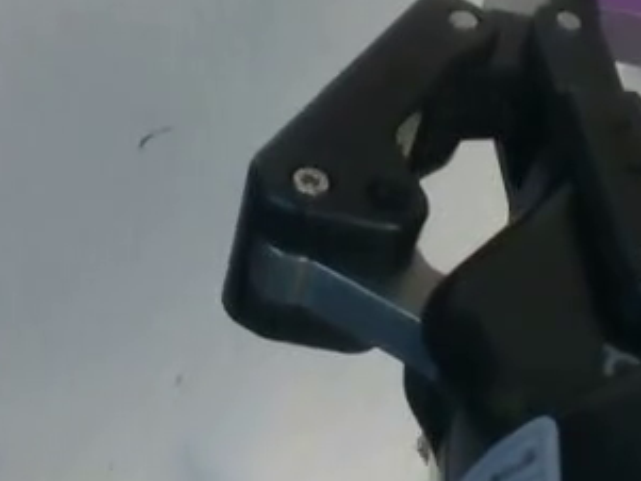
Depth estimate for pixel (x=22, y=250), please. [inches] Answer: 20.1 in
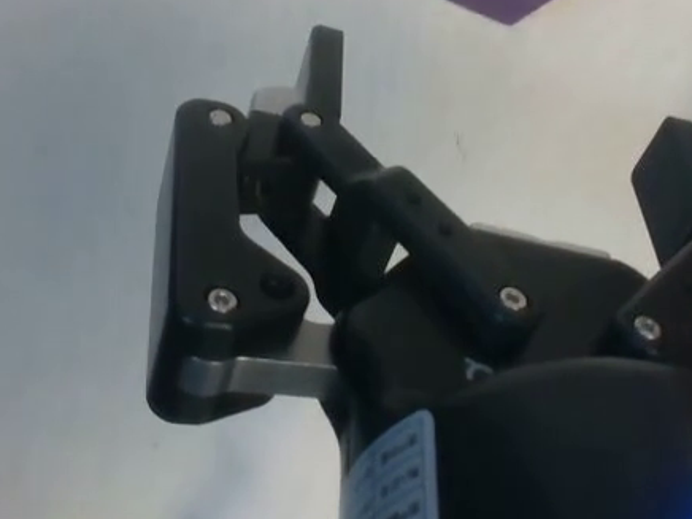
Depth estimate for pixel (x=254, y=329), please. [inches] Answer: 5.6 in
